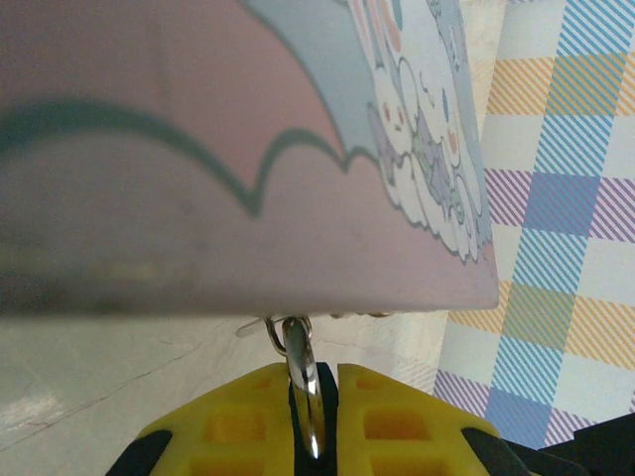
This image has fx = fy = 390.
estimated depth of pixel (511, 147): 62.4 centimetres
depth to pixel (57, 354): 11.9 centimetres
pixel (24, 412) camera depth: 11.4 centimetres
lens-to-pixel (342, 388) distance: 7.6 centimetres
camera distance pixel (503, 190) minus pixel (323, 322): 36.5 centimetres
estimated depth of pixel (501, 66): 63.1 centimetres
pixel (511, 147) to pixel (57, 354) dist: 67.0 centimetres
Euclidean distance pixel (342, 388) to pixel (503, 190): 64.1 centimetres
